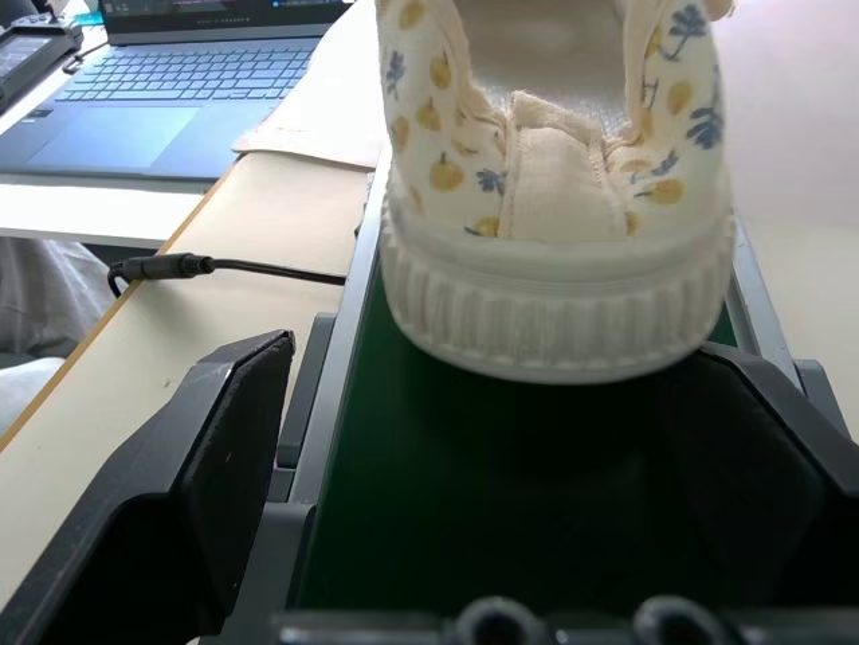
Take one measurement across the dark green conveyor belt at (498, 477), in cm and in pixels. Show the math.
Real size ≈ 6.0 cm
Edge pixels: (339, 441), (692, 522)
Size in pixels = sqrt((692 - 339)^2 + (522 - 441)^2) = 362 px
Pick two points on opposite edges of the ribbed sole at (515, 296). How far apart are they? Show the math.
Real size ≈ 5.2 cm
Edge pixels: (386, 293), (721, 302)
Size in pixels = sqrt((721 - 386)^2 + (302 - 293)^2) = 335 px
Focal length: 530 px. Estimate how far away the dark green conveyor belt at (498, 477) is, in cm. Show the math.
Depth = focal length * real size / size in pixels = 530 * 6.0 / 362 = 8.8 cm
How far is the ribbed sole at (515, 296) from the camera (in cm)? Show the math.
Depth = focal length * real size / size in pixels = 530 * 5.2 / 335 = 8.2 cm
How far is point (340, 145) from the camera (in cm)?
27.3
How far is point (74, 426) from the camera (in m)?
0.18
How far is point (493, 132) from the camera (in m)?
0.08
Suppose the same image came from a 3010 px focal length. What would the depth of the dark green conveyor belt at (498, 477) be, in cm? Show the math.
Depth = focal length * real size / size in pixels = 3010 * 6.0 / 362 = 49.9 cm
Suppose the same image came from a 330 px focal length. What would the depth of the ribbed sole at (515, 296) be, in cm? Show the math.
Depth = focal length * real size / size in pixels = 330 * 5.2 / 335 = 5.1 cm
